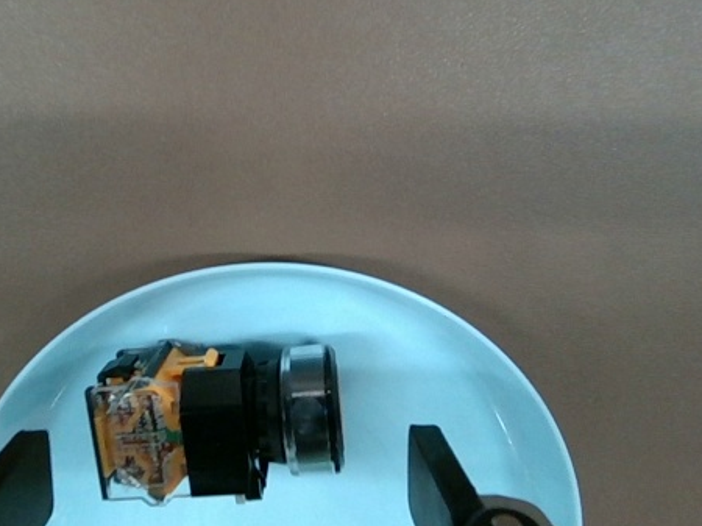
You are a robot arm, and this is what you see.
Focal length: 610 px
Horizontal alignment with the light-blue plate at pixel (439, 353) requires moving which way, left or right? right
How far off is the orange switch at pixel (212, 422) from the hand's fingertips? 14 mm
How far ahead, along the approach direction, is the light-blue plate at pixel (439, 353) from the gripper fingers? 17 mm
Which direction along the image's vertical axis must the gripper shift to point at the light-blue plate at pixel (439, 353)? up
